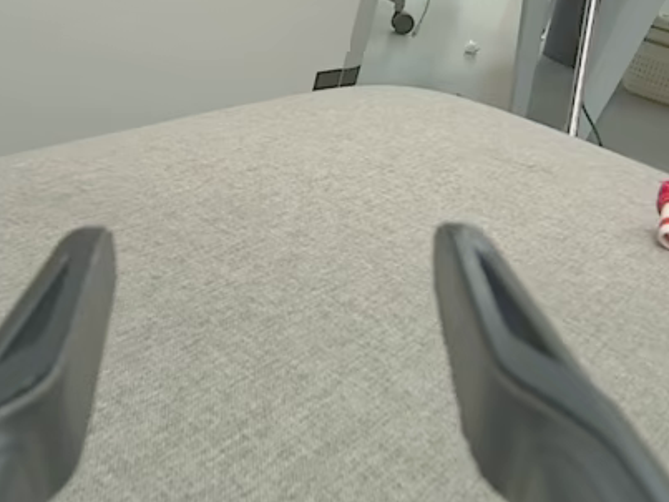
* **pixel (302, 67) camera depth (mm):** 731
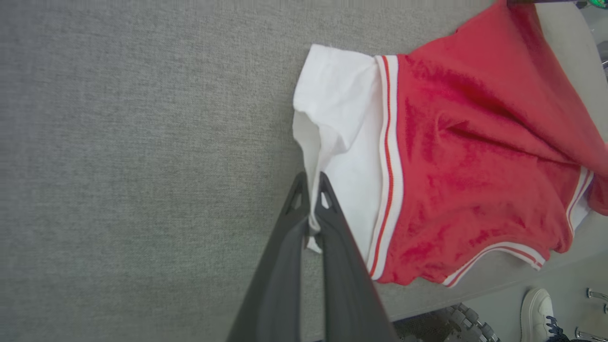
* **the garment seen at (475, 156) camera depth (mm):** 197
